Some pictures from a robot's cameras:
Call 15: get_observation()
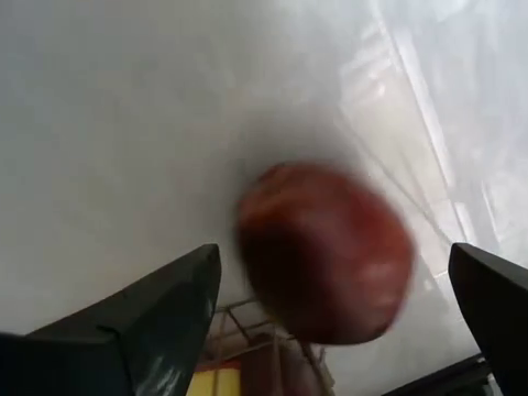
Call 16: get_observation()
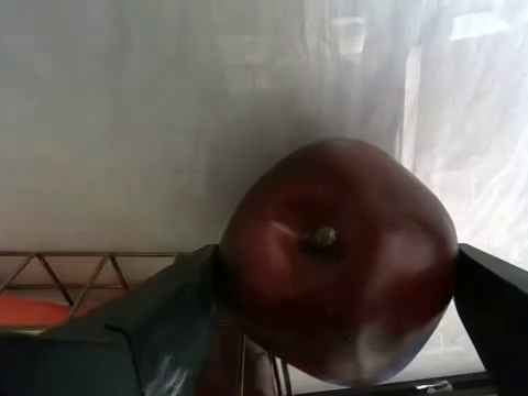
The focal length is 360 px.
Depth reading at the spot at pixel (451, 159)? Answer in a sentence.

The spot at pixel (451, 159) sits about 11.0cm away.

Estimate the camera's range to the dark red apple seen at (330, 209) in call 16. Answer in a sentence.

It's about 8.4cm away.

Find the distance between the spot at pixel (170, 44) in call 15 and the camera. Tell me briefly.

12.6cm.

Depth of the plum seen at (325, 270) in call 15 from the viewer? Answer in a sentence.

Its depth is about 12.9cm.

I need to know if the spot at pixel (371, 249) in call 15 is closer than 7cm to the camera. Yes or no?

No

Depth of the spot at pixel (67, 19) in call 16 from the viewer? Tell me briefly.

Roughly 8.8cm.

